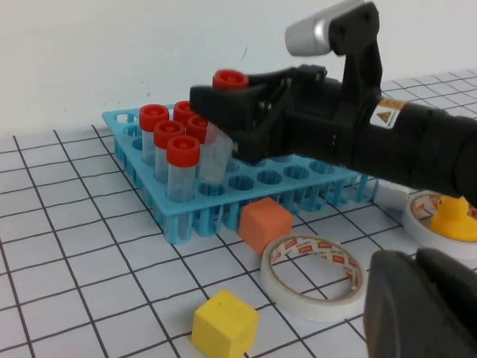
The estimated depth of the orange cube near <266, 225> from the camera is 488 mm.
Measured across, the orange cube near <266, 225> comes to 49 mm.
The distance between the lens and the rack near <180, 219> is 488 mm.
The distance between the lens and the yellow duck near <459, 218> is 530 mm.
